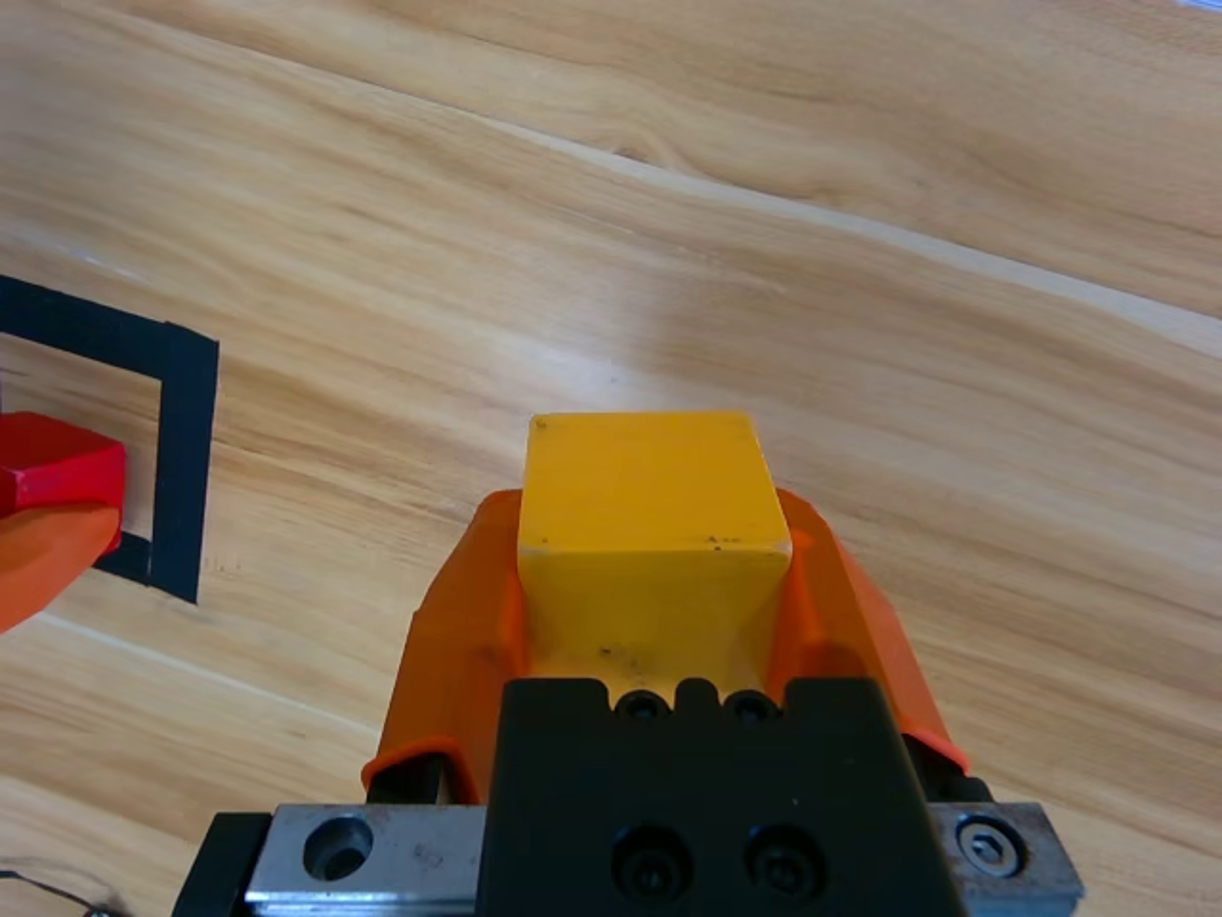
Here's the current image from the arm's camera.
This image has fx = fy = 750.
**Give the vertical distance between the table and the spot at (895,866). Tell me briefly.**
Its height is 16.6 centimeters.

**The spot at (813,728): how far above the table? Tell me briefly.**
It's 15.2 centimeters up.

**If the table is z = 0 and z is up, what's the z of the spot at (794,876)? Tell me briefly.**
It's 16.5 centimeters up.

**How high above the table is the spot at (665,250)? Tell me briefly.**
Its height is 0.0 centimeters.

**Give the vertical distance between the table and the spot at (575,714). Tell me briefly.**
It's 15.3 centimeters up.

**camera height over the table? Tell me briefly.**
It's 22.0 centimeters up.

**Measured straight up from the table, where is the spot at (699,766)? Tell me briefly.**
It's 15.8 centimeters up.

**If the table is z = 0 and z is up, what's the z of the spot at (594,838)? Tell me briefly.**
Its height is 16.8 centimeters.

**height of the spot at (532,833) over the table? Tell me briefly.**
It's 16.8 centimeters up.

